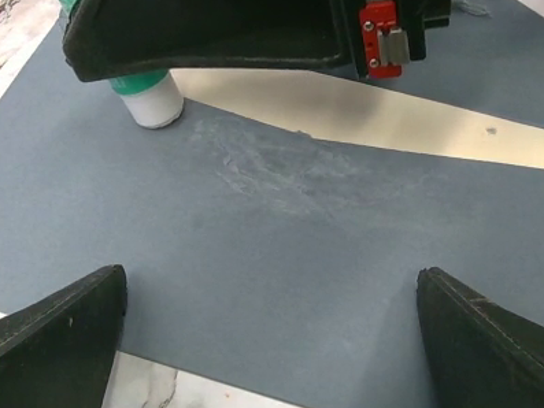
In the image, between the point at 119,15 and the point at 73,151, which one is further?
the point at 73,151

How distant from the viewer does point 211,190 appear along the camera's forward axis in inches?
6.65

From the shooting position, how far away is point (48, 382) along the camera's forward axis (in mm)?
103

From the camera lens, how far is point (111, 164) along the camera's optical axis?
0.176 meters

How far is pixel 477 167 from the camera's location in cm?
16.9

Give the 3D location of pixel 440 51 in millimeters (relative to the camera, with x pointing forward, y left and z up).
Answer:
(195, -62, 56)

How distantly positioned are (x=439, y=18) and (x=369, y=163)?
0.067m

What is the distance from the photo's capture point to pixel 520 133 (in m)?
0.176

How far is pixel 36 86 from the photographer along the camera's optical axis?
0.194 metres

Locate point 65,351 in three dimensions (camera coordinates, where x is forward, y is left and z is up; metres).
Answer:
(0.111, 0.042, -0.030)

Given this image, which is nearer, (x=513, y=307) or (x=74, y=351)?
(x=74, y=351)

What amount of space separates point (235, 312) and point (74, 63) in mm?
82

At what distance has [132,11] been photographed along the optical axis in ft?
0.457

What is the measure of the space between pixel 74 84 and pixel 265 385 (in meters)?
0.126

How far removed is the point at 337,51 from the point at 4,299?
115 millimetres

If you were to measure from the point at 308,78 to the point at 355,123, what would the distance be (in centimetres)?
2.5

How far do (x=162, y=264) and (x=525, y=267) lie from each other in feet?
0.345

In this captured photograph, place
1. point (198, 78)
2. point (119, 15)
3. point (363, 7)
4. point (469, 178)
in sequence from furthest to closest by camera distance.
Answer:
1. point (198, 78)
2. point (469, 178)
3. point (119, 15)
4. point (363, 7)

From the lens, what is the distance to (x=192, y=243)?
161 millimetres

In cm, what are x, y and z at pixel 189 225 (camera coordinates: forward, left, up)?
(16.3, 2.5, -0.6)

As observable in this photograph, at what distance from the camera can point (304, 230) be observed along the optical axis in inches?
6.32

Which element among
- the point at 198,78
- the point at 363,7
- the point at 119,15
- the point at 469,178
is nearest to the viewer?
the point at 363,7

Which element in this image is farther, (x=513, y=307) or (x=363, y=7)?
(x=513, y=307)
